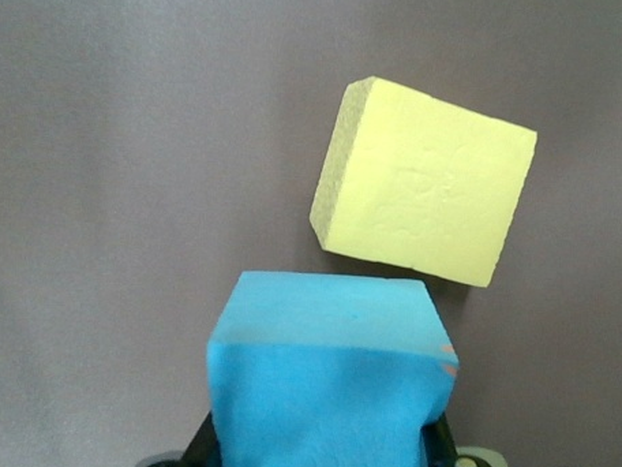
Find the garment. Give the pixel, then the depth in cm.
not in frame
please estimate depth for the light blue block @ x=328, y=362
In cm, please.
12.4 cm
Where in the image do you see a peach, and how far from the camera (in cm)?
not in this picture
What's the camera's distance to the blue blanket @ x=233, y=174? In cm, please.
not visible
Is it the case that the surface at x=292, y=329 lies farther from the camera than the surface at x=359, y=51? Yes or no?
no
